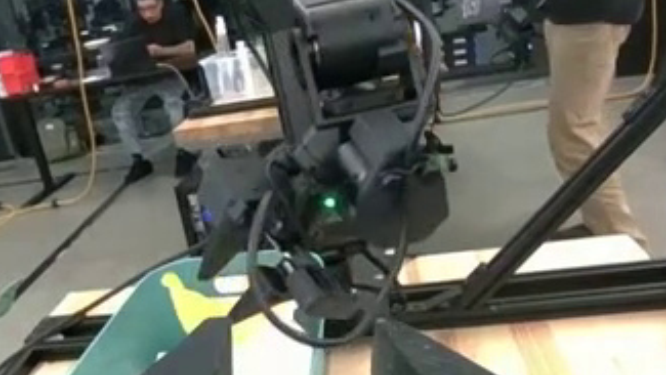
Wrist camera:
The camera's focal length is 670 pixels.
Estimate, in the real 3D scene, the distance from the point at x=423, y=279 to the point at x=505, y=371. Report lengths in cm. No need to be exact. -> It comes to 20 cm.
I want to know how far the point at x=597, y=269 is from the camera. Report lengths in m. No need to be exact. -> That's 0.75 m.
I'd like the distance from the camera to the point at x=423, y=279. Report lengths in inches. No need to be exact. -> I'd say 32 in.
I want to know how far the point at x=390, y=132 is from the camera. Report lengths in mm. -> Depth: 442 mm.
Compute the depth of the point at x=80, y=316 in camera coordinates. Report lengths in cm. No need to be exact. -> 82 cm, roughly.
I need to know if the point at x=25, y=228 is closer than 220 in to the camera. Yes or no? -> Yes.
